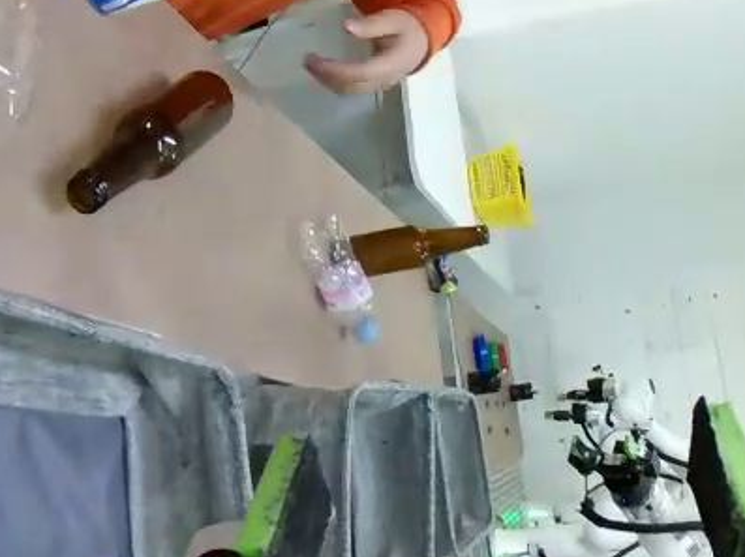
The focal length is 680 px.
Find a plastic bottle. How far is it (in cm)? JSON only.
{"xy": [346, 291], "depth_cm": 75.0}
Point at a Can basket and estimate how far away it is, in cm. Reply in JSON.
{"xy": [496, 173], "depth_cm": 240.3}
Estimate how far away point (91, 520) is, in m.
0.334
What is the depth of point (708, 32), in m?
2.326
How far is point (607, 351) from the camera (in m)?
3.536
